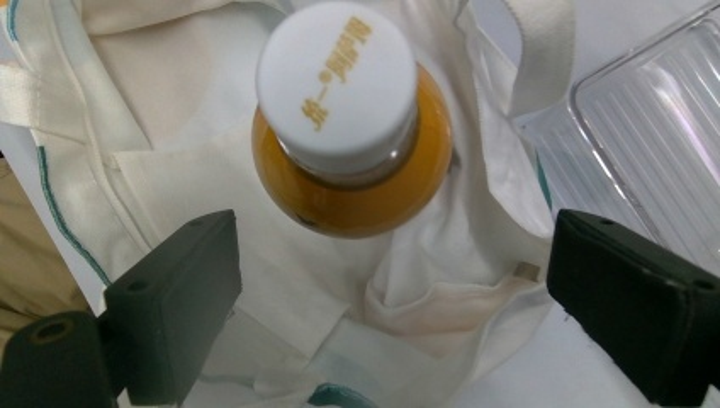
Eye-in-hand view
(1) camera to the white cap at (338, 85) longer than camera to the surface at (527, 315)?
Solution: no
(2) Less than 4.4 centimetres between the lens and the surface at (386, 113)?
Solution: no
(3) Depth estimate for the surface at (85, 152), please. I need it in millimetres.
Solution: 175 millimetres, roughly.
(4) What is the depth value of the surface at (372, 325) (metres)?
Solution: That's 0.188 metres.
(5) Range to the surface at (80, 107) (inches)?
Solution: The camera is 7.0 inches from the surface at (80, 107).
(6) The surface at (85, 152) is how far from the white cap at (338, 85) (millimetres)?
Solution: That's roughly 168 millimetres.
